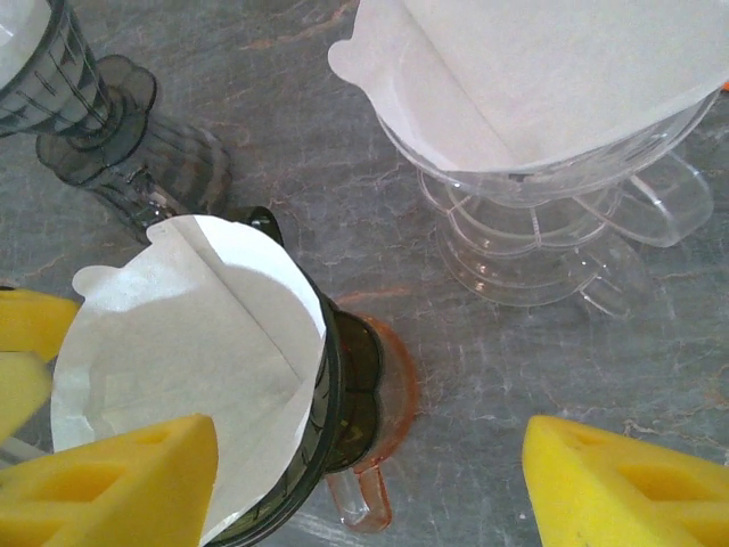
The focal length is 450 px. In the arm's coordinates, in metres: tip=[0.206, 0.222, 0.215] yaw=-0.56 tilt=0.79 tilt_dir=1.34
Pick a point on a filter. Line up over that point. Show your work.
Filter: pixel (194, 353)
Going straight down, the gripper lands at: (472, 413)
Error right in the image ≈ -0.094 m
Error up in the image ≈ 0.026 m
Image right, in the arm's axes = (cos(yaw), sin(yaw)) = (cos(-0.56), sin(-0.56)) = (0.847, -0.531)
Image up, in the arm's axes = (-sin(yaw), cos(yaw)) = (0.531, 0.847)
Move = error right * image right + error up * image up = -0.094 * (0.847, -0.531) + 0.026 * (0.531, 0.847) = (-0.066, 0.072) m
New position = tip + move = (0.206, 0.222) + (-0.066, 0.072) = (0.140, 0.294) m
Distance to move = sqrt((-0.066)^2 + 0.072^2) = 0.098 m
Lined up before the move (within 0.02 m)? 0.098 >= 0.02, so no
